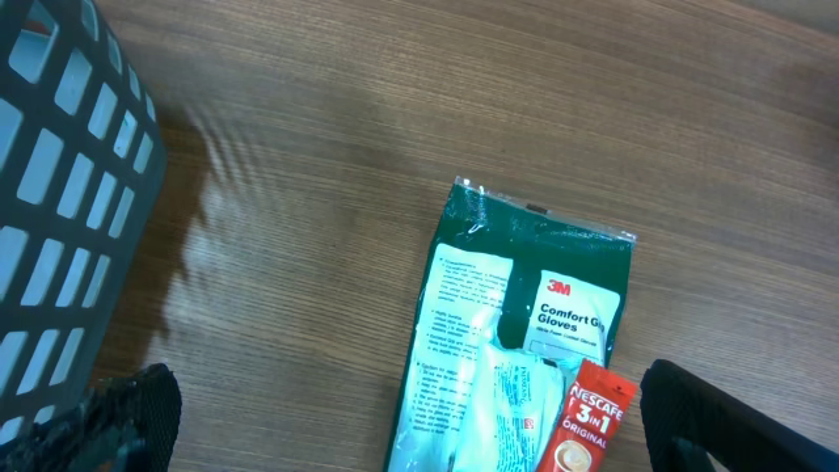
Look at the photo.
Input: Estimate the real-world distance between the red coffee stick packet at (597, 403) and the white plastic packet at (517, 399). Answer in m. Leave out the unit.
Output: 0.044
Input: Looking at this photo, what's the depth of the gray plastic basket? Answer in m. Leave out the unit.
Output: 0.177
